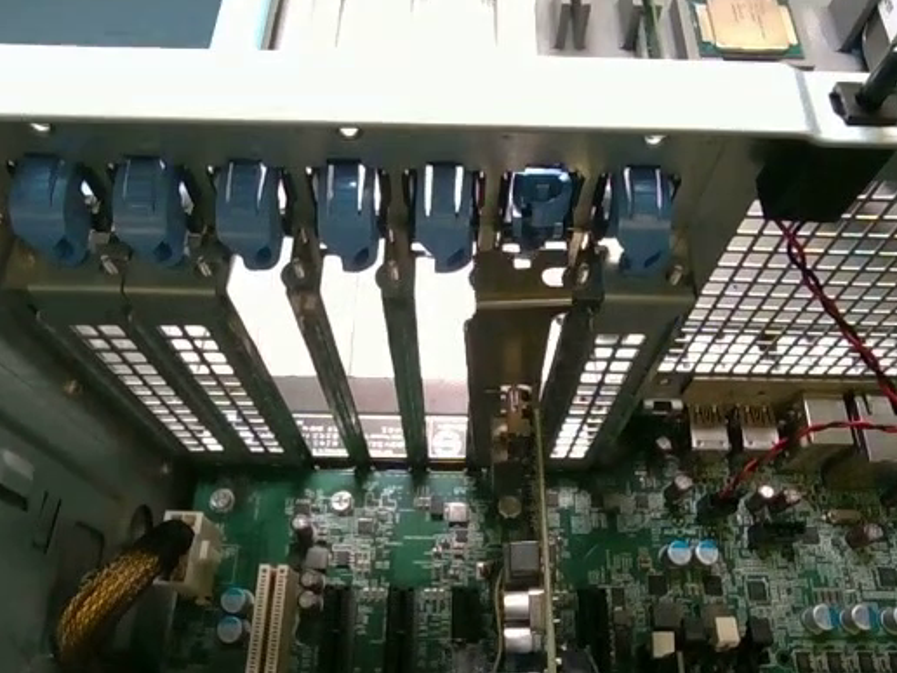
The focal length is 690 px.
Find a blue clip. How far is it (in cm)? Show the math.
Pixel: (51, 218)
Endpoints: (50, 157), (50, 258)
Apparent size = 258 - 157 = 101 px
Actual size: about 2.0 cm
Depth = focal length * actual size / apparent size = 690 * 2.0 / 101 = 13.7 cm
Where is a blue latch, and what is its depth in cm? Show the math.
Pixel: (247, 200)
Endpoints: (249, 162), (249, 268)
Apparent size = 268 - 162 = 106 px
Actual size: about 2.1 cm
Depth = focal length * actual size / apparent size = 690 * 2.1 / 106 = 13.7 cm
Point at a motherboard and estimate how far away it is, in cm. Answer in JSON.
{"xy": [842, 618], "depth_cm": 22.3}
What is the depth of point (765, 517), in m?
0.237
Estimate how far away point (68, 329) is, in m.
0.157
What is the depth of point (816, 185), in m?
0.125
